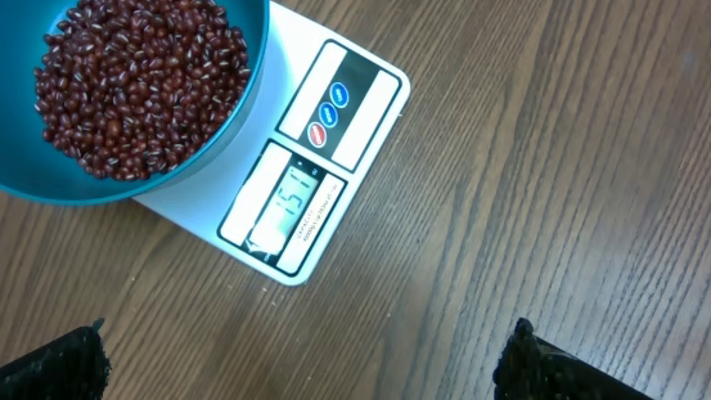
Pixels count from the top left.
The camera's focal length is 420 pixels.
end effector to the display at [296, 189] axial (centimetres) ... 16.2
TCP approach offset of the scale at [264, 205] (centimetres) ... 15.7
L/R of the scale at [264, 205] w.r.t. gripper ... left
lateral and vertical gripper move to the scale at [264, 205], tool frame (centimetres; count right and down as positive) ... [-2.8, 4.0]
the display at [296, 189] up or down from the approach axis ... down
